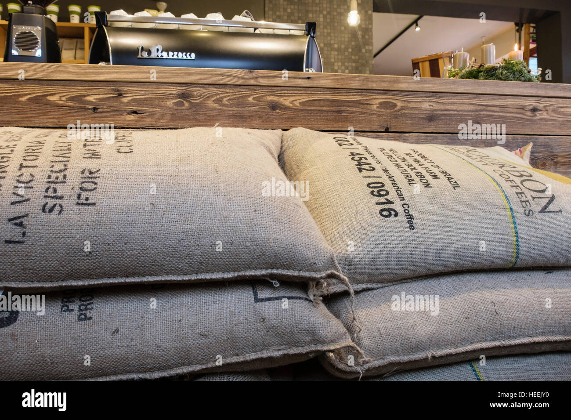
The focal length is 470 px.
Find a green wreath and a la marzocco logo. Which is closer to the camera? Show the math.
Green wreath: pixel (497, 72), depth ≈ 193.7 cm
La marzocco logo: pixel (163, 53), depth ≈ 171.2 cm
Compare the depths: 171.2 < 193.7
Closer to the camera: la marzocco logo
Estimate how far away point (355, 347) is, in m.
0.995
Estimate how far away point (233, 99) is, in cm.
163.6
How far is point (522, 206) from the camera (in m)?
1.191
